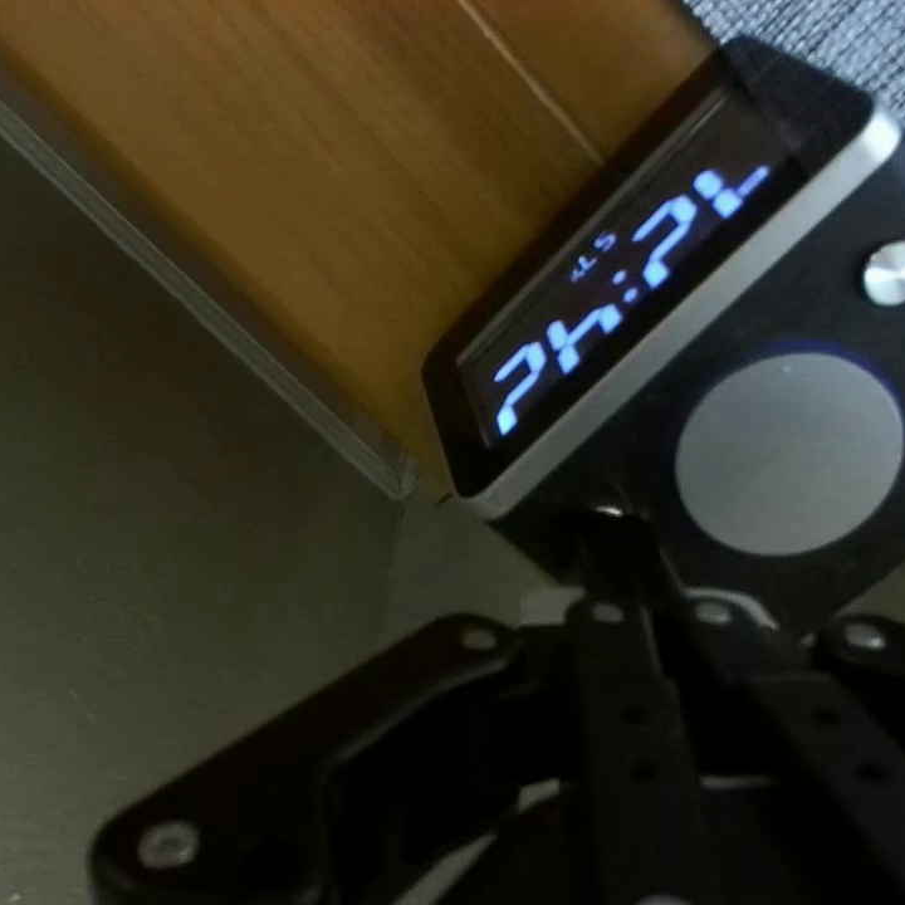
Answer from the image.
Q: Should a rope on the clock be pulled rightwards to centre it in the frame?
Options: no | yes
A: no
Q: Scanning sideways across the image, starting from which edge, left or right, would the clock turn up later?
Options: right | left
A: left
